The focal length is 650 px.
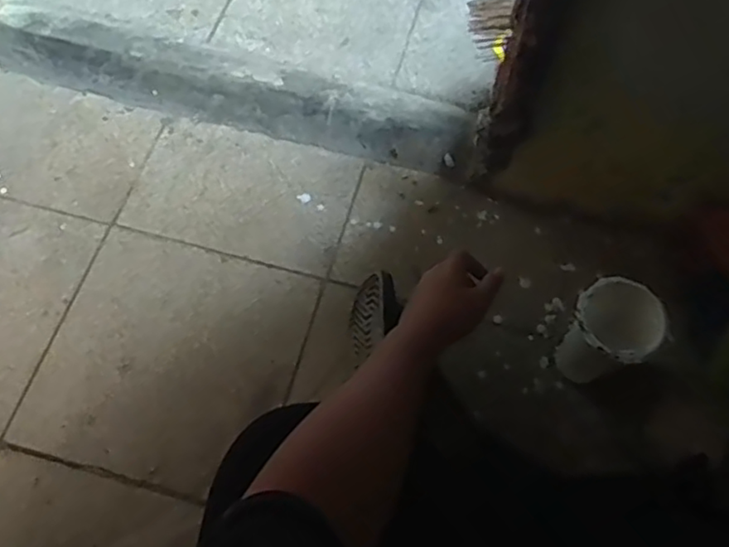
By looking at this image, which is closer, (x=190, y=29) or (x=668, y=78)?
(x=668, y=78)

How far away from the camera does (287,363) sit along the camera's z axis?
2.662 feet

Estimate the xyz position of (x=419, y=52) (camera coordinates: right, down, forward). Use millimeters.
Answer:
(90, -359, 1056)

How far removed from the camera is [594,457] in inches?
30.81

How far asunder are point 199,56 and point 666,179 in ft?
2.315

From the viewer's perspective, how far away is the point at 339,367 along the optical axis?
803 mm

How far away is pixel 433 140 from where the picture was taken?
3.122 feet

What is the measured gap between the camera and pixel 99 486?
746 millimetres

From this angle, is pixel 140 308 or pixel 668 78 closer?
pixel 668 78

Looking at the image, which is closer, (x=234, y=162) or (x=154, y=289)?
(x=154, y=289)

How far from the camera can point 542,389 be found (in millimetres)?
815

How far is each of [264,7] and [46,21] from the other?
350 millimetres

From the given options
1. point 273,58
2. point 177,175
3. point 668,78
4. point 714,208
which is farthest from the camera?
point 273,58

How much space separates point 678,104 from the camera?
0.728m

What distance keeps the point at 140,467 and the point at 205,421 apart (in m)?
0.088

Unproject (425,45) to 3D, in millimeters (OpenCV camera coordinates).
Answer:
(100, -376, 1068)

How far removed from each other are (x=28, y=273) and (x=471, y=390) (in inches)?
23.63

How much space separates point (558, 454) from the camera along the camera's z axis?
79.0 centimetres

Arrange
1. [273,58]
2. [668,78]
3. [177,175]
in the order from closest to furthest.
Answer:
[668,78]
[177,175]
[273,58]

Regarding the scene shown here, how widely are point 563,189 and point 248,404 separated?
20.29 inches

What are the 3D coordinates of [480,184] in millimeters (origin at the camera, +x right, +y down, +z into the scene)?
(170, -131, 957)

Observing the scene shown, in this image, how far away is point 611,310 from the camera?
689 millimetres

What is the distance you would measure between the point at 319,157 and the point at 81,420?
476 millimetres
